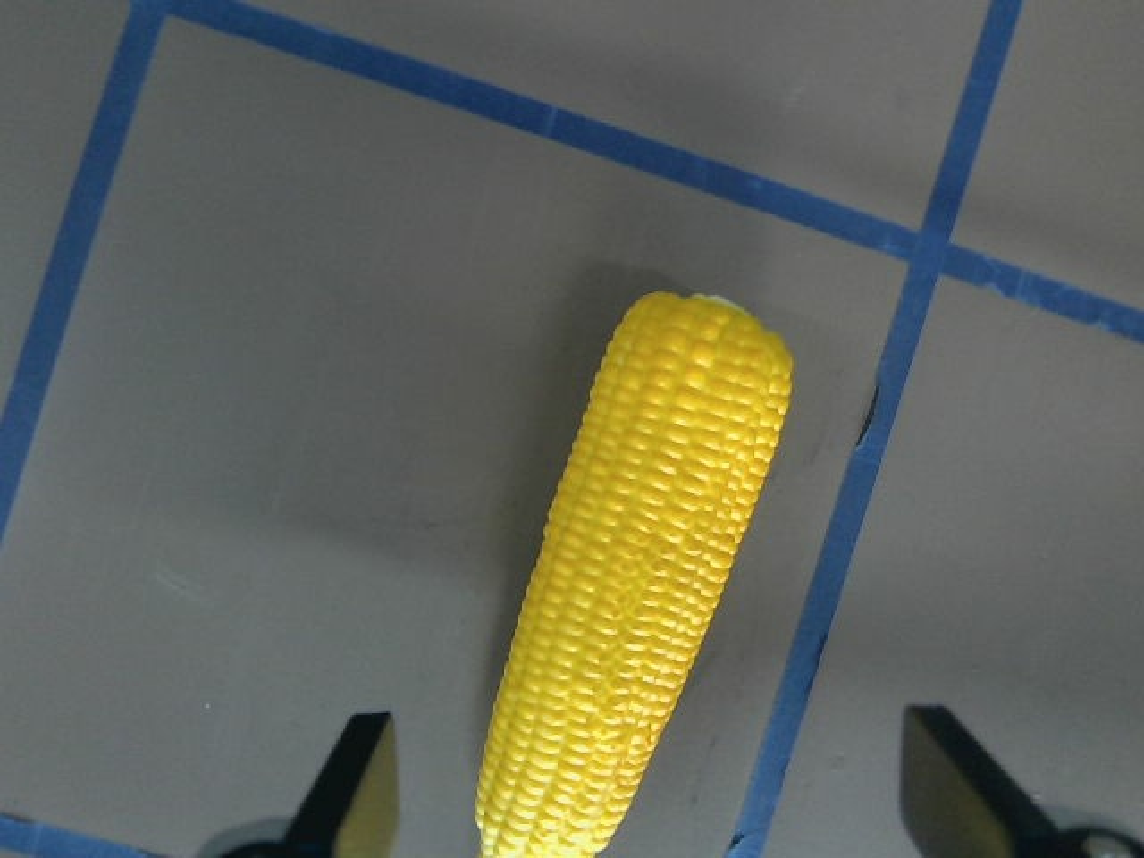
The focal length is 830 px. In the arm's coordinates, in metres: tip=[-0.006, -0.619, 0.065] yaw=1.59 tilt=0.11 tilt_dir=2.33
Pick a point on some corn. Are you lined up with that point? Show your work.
Corn: at (662, 483)
Going straight down, the gripper lands at: (613, 661)
Offset right in the image ≈ 0.012 m
Offset up in the image ≈ 0.044 m
Image right, in the arm's axes = (cos(yaw), sin(yaw)) = (cos(1.59), sin(1.59)) = (-0.019, 1.000)
Image up, in the arm's axes = (-sin(yaw), cos(yaw)) = (-1.000, -0.019)
Move = offset right × image right + offset up × image up = 0.012 × (-0.019, 1.000) + 0.044 × (-1.000, -0.019) = (-0.044, 0.011) m
Target = tip + move = (-0.006, -0.619) + (-0.044, 0.011) = (-0.050, -0.608) m
Distance to move = √((-0.044)² + 0.011²) = 0.045 m
Lined up (within 0.02 m)? 0.045 ≥ 0.02, so no
